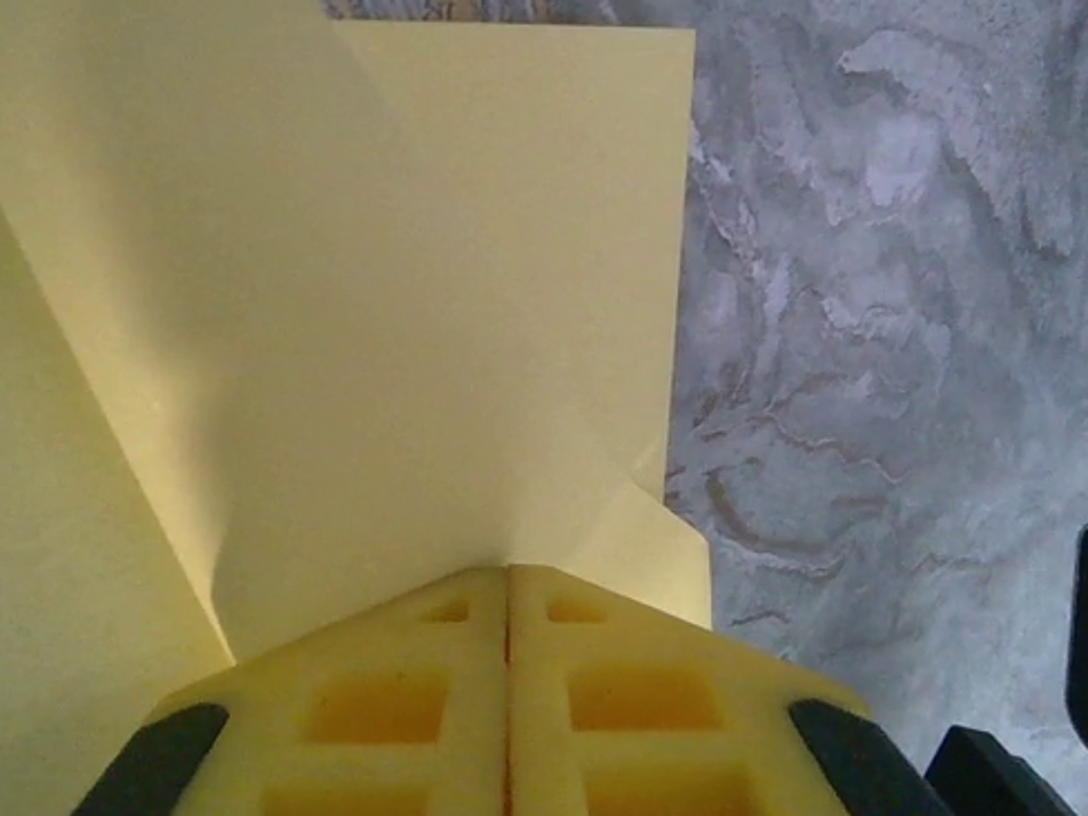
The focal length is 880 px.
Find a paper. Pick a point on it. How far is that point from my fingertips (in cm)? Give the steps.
Where the fingertips would meet: at (502, 615), depth ~ 9.3 cm
Paper: at (342, 418), depth ~ 6.9 cm
Forward = object depth - fingertip depth = 6.9 - 9.3 = -2.4 cm
Right of the fingertips ~ -1.3 cm
Down from the fingertips ~ -2.5 cm
Distance = sqrt(forward**2 + right**2 + down**2) = sqrt((-2.4)**2 + (-1.3)**2 + (-2.5)**2) = 3.7 cm
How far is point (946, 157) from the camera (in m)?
0.150
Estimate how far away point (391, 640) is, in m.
0.073
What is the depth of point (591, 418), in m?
0.090
